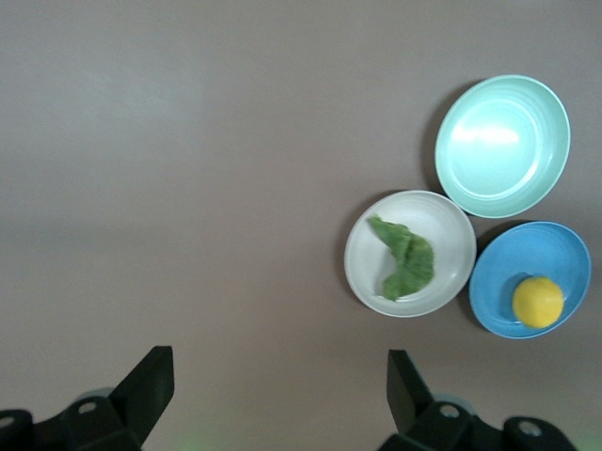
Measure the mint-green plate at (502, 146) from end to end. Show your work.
True size ≈ 19.6 cm
Edge pixels: (502, 76), (502, 216)
Size in pixels = 216 - 76 = 140 px
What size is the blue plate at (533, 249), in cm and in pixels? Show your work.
True size ≈ 19.8 cm
Edge pixels: (484, 325), (575, 234)
Size in pixels = √((575 - 484)² + (325 - 234)²) = 129 px
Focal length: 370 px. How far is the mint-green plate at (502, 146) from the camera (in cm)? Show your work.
Distance = focal length × true size / size in pixels = 370 × 19.6 / 140 = 51.8 cm
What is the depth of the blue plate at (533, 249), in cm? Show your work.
Distance = focal length × true size / size in pixels = 370 × 19.8 / 129 = 56.8 cm
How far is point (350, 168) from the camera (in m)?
0.529
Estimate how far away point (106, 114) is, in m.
0.486
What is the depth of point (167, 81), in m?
0.482
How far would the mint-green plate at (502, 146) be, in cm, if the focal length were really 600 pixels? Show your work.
Distance = focal length × true size / size in pixels = 600 × 19.6 / 140 = 84.0 cm
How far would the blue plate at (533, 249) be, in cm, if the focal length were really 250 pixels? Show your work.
Distance = focal length × true size / size in pixels = 250 × 19.8 / 129 = 38.4 cm
